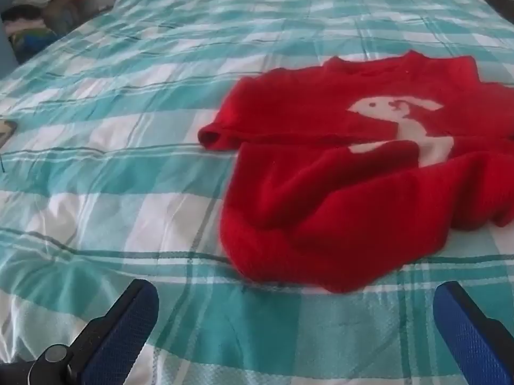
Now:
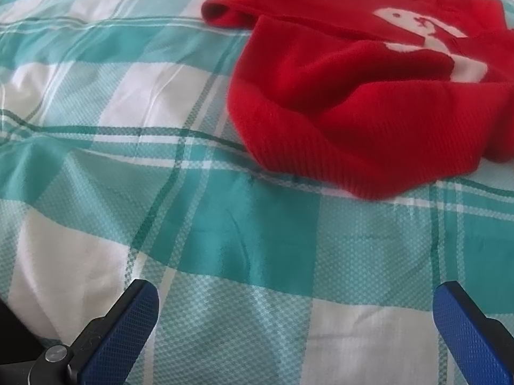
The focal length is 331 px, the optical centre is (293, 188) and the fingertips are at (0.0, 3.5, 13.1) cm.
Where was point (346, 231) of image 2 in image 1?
[322, 322]
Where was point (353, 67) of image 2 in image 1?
[321, 178]
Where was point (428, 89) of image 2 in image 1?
[390, 184]
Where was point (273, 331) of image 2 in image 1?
out of view
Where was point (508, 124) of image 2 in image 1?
[473, 193]
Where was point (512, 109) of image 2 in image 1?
[475, 179]
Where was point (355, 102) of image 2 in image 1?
[323, 212]
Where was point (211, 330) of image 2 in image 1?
out of view
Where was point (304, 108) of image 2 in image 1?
[281, 225]
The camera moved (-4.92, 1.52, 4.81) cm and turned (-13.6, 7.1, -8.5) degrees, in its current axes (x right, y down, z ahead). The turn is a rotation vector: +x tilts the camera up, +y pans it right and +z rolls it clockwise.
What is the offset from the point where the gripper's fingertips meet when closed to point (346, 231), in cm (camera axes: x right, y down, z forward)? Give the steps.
Match in image 1: (322, 322)
Lens distortion: small
Corrected for the turn = (322, 322) rotated by (13.6, -7.1, 8.5) degrees = (267, 237)
Disparity in x = 267 - 346 = -79 px
Pixels from centre = 267 - 293 = -26 px
Depth = (focal length · move right - pixels from centre · move ahead) / disparity = (331 · (-4.92) - (-26) · 4.81) / (-79) = (-1628.52 - (-125.06)) / (-79) = -1503.46 / (-79) = 19.0 cm
Right of the camera = (x - centre x) · depth / focal length = (346 - 293) · 19.0 / 331 = 3.0 cm
Down from the camera = (y - centre y) · depth / focal length = (231 - 188) · 19.0 / 331 = 2.5 cm
Offset = (right, down, depth) - fingertips = (3.0, 2.5, 19.0) - (0.0, 3.5, 13.1) = (3.0, -1.0, 5.9) cm
Between the fingers? no
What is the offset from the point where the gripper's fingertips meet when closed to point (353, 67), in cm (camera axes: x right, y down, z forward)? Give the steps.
Match in image 1: (321, 178)
Lens distortion: small
Corrected for the turn = (321, 178) rotated by (13.6, -7.1, 8.5) degrees = (287, 99)
Disparity in x = 287 - 353 = -66 px
Pixels from centre = 287 - 293 = -6 px
Depth = (focal length · move right - pixels from centre · move ahead) / disparity = (331 · (-4.92) - (-6) · 4.81) / (-66) = (-1628.52 - (-28.86)) / (-66) = -1599.66 / (-66) = 24.2 cm
Right of the camera ≈ 4.6 cm
Down from the camera ≈ -9.5 cm
Offset = (right, down, depth) - fingertips = (4.6, -9.5, 24.2) - (0.0, 3.5, 13.1) = (4.6, -13.0, 11.1) cm
Between the fingers? no
